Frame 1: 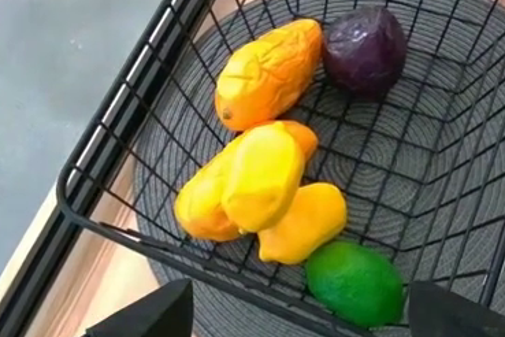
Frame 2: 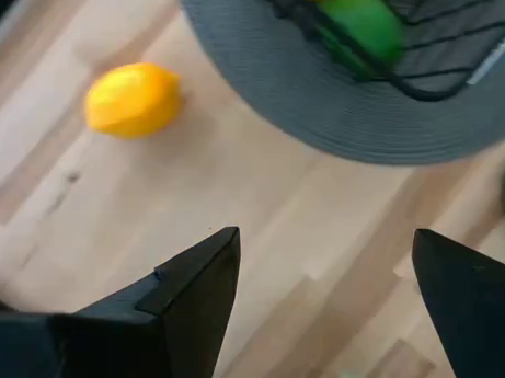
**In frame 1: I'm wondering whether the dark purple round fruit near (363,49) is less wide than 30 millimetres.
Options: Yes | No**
No

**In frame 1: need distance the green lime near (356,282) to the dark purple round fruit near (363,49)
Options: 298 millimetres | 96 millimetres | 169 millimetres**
169 millimetres

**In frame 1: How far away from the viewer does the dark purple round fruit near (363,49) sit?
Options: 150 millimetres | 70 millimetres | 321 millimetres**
321 millimetres

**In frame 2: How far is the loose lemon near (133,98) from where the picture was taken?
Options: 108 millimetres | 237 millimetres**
237 millimetres

